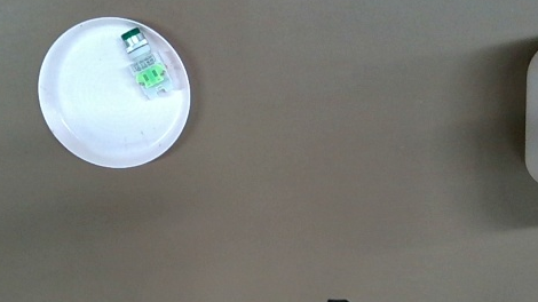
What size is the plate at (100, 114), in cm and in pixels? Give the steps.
Real size ≈ 18.5 cm
Edge pixels: (38, 92), (189, 92)
Apparent size = 189 − 38 = 151 px
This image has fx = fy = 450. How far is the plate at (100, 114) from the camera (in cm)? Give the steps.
Distance = focal length × real size ÷ apparent size = 450 × 18.5 ÷ 151 = 55.1 cm
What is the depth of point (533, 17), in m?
0.537
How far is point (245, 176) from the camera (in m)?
0.584
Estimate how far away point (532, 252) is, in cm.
61.6
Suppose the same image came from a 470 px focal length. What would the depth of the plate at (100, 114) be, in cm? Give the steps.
Distance = focal length × real size ÷ apparent size = 470 × 18.5 ÷ 151 = 57.6 cm
